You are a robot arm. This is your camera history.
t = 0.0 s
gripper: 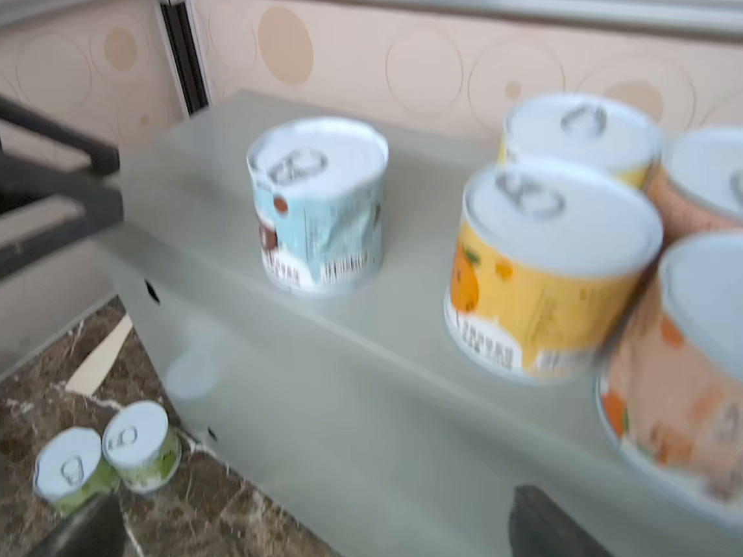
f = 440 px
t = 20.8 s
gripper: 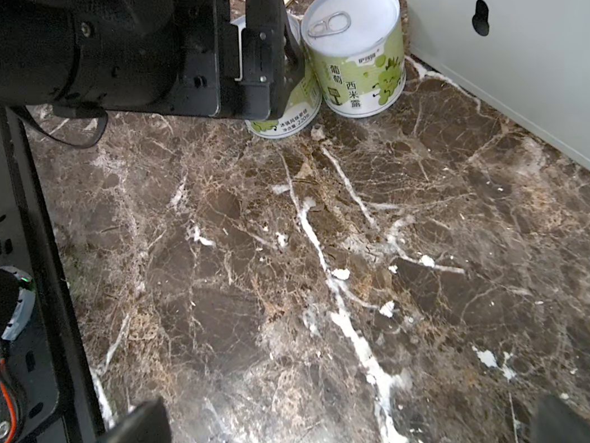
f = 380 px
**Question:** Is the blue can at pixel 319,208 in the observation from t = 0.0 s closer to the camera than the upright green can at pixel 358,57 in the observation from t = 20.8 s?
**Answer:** yes

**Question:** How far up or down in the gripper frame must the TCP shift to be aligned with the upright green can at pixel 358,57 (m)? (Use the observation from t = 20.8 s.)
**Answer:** up by 0.053 m

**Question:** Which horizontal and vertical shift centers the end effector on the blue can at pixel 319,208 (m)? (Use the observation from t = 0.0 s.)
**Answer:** right by 0.005 m, up by 0.015 m

